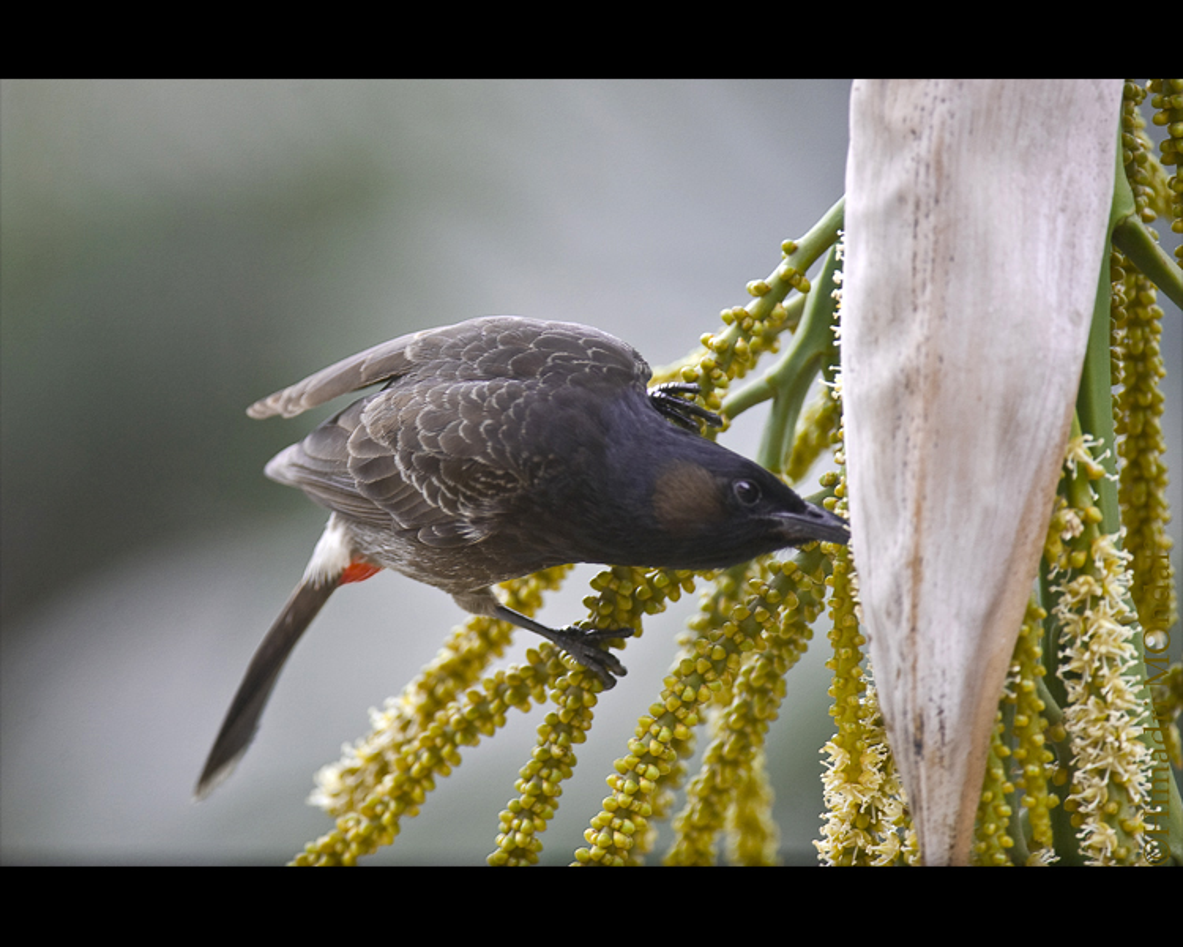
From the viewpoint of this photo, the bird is 40 centimetres away.
